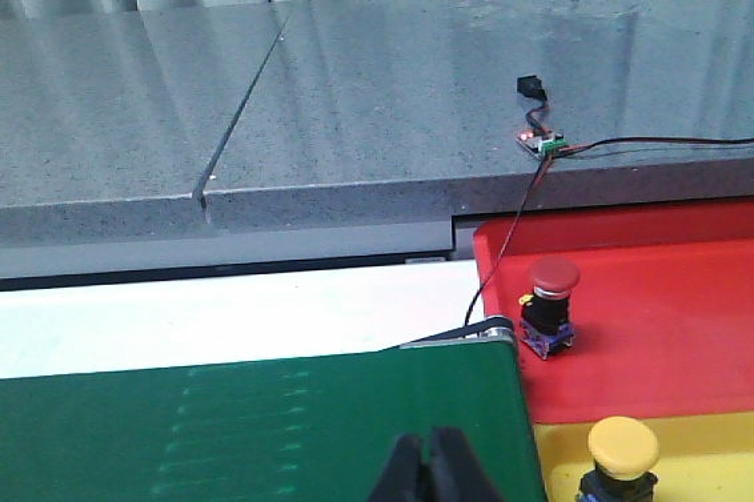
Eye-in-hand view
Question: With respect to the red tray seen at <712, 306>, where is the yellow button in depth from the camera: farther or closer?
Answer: closer

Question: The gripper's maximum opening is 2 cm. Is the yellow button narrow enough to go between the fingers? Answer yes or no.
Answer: no

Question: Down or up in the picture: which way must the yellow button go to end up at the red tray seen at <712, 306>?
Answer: up

